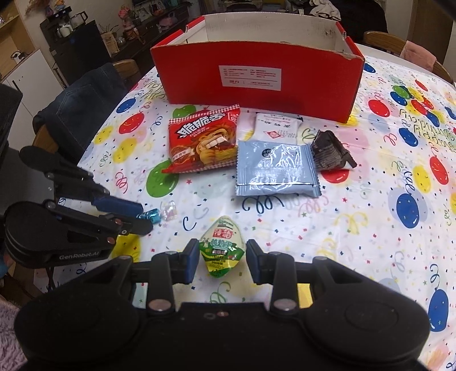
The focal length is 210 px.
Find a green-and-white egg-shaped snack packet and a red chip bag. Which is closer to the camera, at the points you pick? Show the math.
Green-and-white egg-shaped snack packet: pixel (222, 251), depth ≈ 14.1 cm
Red chip bag: pixel (202, 139), depth ≈ 22.3 cm
Compare the depths: 14.1 < 22.3
Answer: green-and-white egg-shaped snack packet
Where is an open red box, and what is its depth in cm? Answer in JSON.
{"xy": [256, 80], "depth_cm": 24.5}
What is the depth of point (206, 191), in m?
0.230
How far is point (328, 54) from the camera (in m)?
0.177
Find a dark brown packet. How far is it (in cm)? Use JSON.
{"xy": [330, 151], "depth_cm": 19.8}
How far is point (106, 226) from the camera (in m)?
0.150
